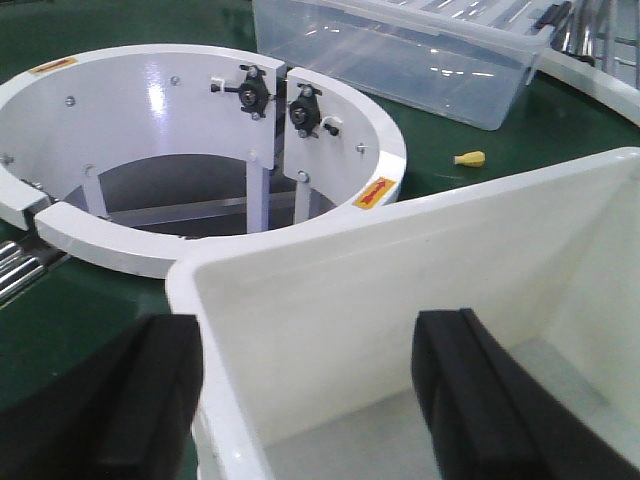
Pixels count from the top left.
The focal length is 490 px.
The range from the camera to the spot at 273,76 is nine hundred thirty-six millimetres.
The spot at 219,448 and the spot at 60,397 differ in depth, and the closer of them is the spot at 60,397.
Out of the spot at 287,374 and the spot at 183,153, closest to the camera is the spot at 287,374.
